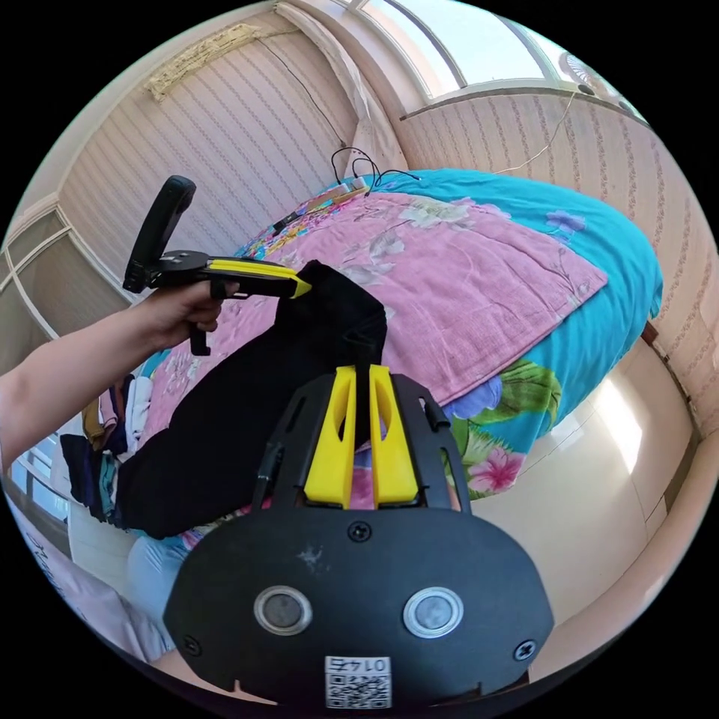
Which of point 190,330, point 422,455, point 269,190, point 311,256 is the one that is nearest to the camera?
point 422,455

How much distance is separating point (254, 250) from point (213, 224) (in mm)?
749

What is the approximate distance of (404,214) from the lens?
13.24 inches

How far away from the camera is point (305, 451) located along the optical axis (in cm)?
7.0

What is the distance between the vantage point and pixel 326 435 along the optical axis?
0.077 m

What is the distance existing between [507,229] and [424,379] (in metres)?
0.237

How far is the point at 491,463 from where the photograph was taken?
14.9 centimetres

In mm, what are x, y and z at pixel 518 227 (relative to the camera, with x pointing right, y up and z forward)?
(210, 180, 187)

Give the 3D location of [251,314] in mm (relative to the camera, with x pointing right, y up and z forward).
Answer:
(-223, 108, 404)

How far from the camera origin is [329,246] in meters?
0.419

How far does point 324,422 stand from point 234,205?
1825 mm

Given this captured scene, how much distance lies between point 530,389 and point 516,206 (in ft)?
1.028

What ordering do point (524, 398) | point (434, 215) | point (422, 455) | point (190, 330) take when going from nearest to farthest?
1. point (422, 455)
2. point (524, 398)
3. point (190, 330)
4. point (434, 215)

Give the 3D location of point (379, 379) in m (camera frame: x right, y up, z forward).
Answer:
(0.011, -0.007, 0.105)

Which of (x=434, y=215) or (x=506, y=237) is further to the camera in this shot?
(x=434, y=215)

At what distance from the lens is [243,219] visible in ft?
4.008

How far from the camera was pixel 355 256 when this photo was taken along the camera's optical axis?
321 mm

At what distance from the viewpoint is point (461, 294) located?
0.176 metres

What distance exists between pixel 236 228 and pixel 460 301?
5.846 ft

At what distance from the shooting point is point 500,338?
139 millimetres

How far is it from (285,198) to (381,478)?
5.919 ft

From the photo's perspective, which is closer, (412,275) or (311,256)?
(412,275)

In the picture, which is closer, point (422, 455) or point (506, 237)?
point (422, 455)
